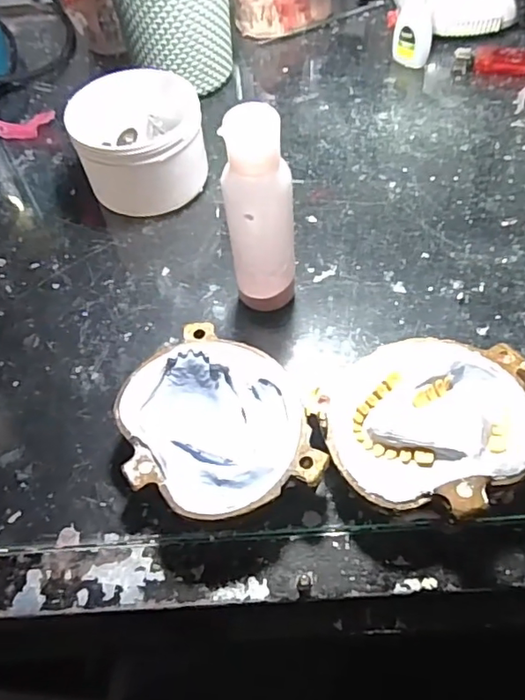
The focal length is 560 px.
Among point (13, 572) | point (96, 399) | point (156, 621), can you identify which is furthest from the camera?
point (156, 621)

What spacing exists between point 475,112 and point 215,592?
42.5cm

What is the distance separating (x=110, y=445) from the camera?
1.051 feet

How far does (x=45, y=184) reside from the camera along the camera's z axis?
452mm

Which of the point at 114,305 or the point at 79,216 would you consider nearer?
the point at 114,305

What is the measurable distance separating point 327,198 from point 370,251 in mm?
62

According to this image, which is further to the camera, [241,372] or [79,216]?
[79,216]

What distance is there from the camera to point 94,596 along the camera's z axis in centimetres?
27.3

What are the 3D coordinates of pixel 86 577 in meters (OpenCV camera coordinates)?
(-0.090, 0.116, 0.279)

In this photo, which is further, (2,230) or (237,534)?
(2,230)

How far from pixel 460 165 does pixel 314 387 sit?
24.4cm

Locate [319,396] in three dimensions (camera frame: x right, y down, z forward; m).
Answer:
(0.030, 0.026, 0.296)

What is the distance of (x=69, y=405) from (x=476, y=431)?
230 mm

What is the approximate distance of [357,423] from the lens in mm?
292

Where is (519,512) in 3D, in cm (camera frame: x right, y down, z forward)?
(13.4, 8.5, 28.4)

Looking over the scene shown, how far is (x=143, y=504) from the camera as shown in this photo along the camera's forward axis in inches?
11.73

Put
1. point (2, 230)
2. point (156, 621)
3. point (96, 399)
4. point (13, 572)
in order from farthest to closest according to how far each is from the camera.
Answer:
1. point (156, 621)
2. point (2, 230)
3. point (96, 399)
4. point (13, 572)

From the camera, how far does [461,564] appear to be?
0.270 meters

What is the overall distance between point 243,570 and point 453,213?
28.8 cm

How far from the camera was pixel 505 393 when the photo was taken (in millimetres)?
287

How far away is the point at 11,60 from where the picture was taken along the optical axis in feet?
1.769

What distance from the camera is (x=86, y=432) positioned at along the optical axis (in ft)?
1.068

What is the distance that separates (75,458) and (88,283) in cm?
13.1
